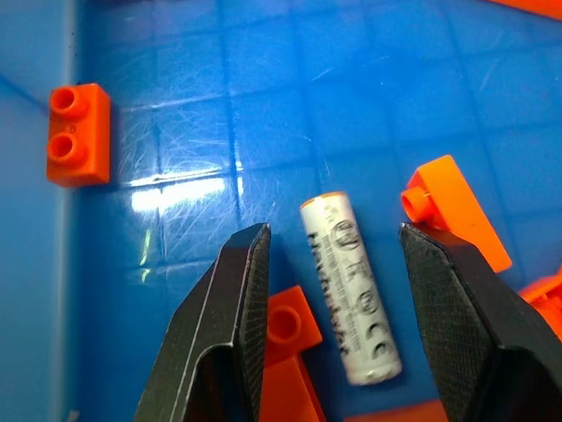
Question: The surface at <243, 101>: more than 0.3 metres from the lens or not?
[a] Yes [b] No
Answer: [b] No

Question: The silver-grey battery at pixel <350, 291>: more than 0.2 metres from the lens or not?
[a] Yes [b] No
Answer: [b] No

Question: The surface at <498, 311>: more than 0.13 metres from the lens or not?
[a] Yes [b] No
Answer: [b] No

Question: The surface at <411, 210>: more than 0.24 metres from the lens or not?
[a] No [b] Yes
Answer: [a] No

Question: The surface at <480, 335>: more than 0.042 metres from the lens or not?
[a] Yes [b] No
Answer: [a] Yes

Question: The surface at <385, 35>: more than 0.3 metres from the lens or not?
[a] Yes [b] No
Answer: [b] No

